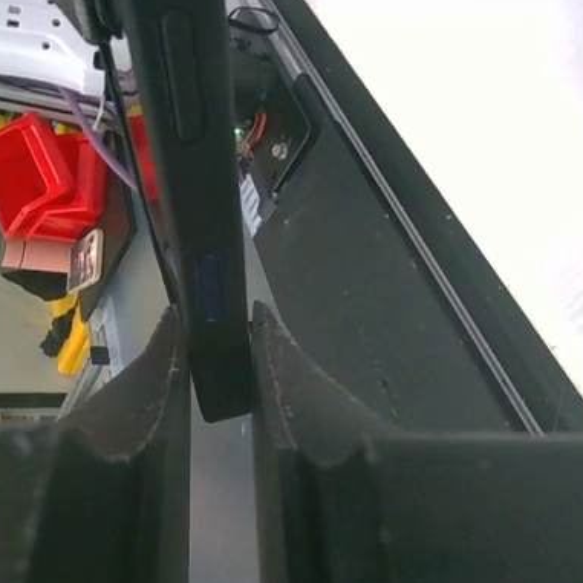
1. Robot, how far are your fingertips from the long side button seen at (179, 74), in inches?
3.2
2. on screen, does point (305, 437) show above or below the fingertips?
below
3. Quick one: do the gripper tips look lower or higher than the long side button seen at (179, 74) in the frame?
lower
